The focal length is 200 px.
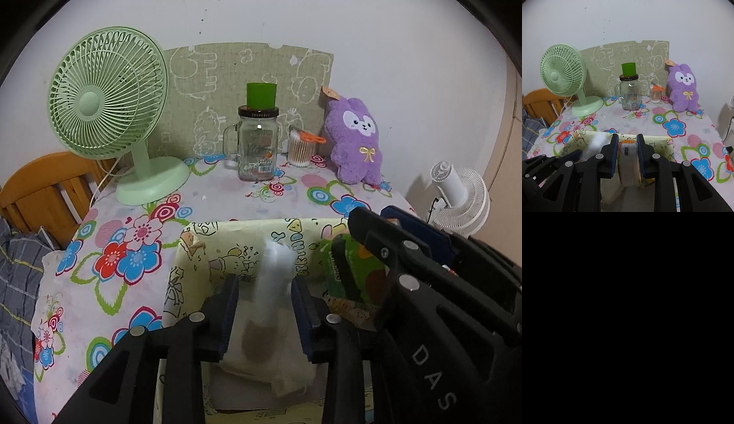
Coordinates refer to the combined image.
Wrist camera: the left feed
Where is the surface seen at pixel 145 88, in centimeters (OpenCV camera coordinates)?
(-15.4, -18.2, 18.0)

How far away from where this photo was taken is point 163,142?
16.79 inches

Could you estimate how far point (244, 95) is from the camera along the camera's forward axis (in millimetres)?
383

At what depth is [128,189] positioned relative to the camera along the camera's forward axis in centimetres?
32.8

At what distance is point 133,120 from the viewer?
206 mm

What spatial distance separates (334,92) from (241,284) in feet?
1.530

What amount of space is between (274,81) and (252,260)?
0.410 m

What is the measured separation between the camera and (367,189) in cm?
39.6

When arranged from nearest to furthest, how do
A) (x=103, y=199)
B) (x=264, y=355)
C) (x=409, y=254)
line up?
1. (x=409, y=254)
2. (x=264, y=355)
3. (x=103, y=199)

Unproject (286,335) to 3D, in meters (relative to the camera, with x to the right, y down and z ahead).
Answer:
(0.020, 0.092, 0.155)

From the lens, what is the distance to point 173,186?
13.98 inches

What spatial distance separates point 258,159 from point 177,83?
27.1cm

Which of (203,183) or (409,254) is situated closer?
(409,254)

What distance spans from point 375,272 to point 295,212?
0.701 ft

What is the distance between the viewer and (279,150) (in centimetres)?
48.2

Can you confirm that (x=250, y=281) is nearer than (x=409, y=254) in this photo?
No

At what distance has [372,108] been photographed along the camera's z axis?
1.375 feet
